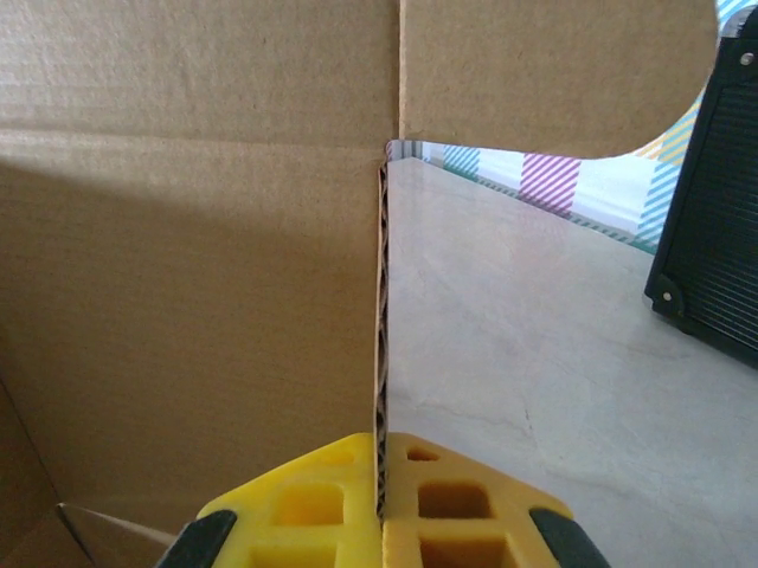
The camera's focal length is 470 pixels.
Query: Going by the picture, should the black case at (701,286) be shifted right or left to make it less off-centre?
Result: left
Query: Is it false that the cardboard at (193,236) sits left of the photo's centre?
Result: no
